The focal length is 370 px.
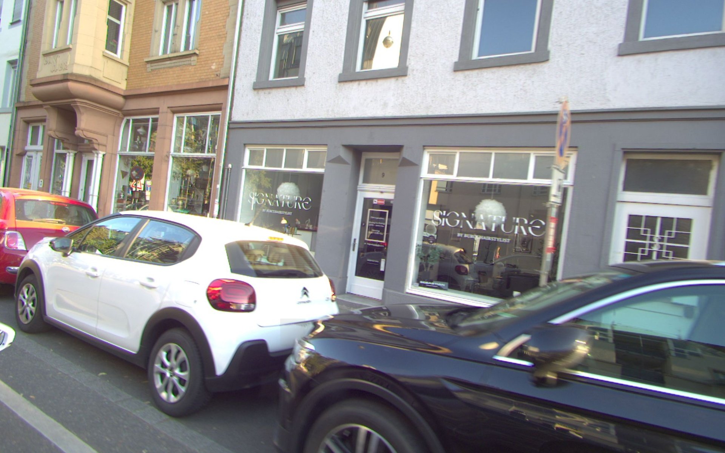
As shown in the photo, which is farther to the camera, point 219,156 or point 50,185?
point 50,185

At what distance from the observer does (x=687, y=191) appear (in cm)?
498

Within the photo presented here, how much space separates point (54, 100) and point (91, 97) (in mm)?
1520

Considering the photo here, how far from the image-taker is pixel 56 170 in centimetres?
1341

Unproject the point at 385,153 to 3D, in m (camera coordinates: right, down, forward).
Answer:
(0.43, -1.61, 7.47)

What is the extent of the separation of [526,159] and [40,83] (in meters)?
13.2

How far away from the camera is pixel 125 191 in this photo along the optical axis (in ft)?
37.7

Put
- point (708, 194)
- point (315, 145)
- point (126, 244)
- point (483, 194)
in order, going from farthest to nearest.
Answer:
1. point (483, 194)
2. point (315, 145)
3. point (708, 194)
4. point (126, 244)

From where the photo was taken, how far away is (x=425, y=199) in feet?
23.0

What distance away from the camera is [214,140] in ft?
32.0

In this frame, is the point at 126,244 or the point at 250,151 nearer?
the point at 126,244

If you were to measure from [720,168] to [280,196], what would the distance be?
722cm

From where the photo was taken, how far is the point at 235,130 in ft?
28.9

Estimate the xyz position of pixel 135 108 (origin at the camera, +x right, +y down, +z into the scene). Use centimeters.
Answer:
(-661, -357, 1076)

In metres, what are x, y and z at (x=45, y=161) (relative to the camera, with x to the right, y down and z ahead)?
(-11.29, -2.58, 13.21)

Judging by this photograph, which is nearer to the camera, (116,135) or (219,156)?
(219,156)

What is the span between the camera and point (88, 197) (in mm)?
12254

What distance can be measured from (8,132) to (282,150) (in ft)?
46.5

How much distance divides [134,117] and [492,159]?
34.0ft

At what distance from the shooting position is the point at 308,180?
1119cm

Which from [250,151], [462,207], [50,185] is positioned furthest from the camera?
[50,185]

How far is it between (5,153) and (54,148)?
379cm

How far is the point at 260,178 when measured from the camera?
31.2 feet
